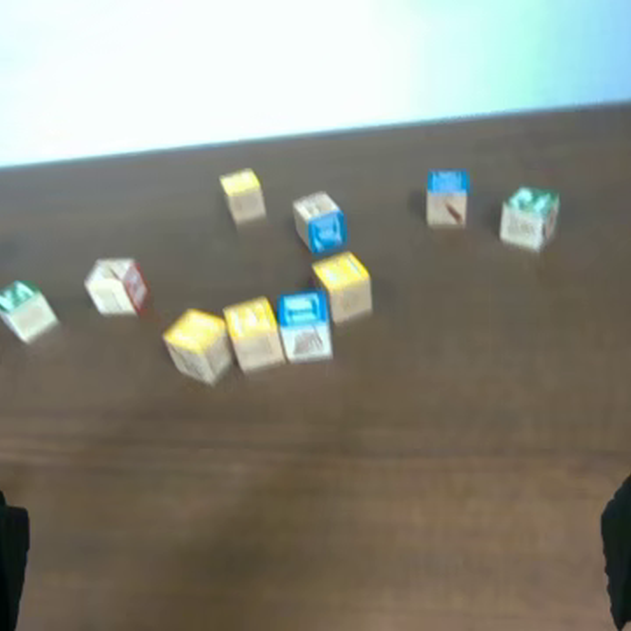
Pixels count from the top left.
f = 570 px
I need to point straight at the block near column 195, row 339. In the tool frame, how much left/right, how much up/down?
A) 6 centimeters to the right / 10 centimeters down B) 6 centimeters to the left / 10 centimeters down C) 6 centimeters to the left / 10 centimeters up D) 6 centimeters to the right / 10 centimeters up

B

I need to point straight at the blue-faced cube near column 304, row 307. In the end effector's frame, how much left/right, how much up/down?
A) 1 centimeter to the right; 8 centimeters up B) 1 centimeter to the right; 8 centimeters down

B

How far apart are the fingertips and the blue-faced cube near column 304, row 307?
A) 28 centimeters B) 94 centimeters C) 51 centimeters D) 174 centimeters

A

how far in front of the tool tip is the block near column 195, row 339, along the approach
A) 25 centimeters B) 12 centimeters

A

